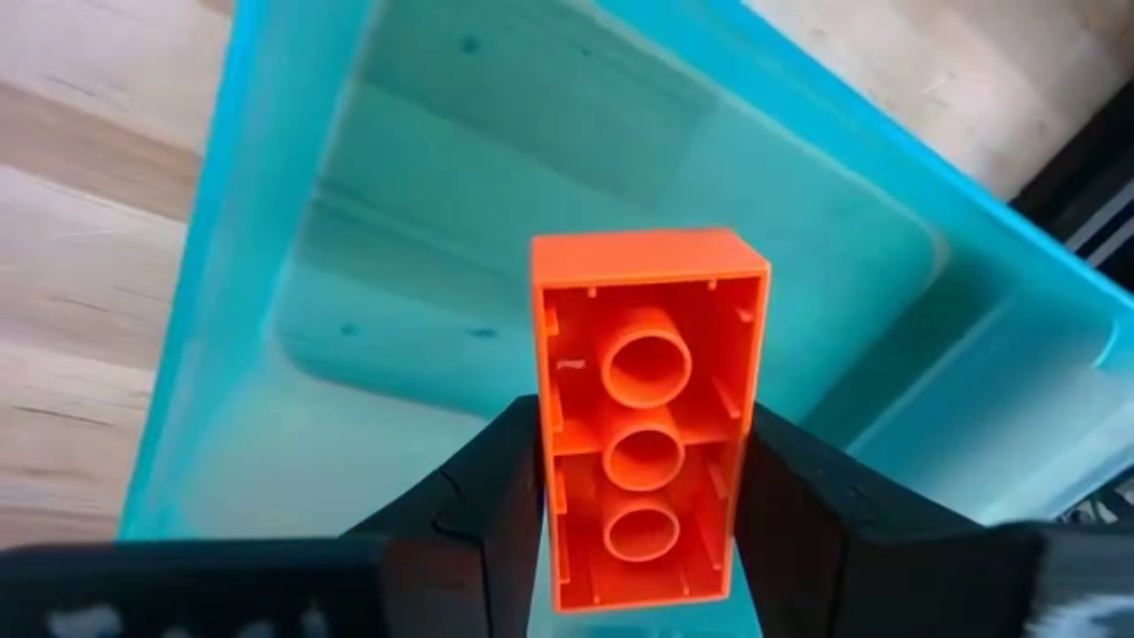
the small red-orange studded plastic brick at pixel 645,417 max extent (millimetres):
65
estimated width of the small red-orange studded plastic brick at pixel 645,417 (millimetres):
31
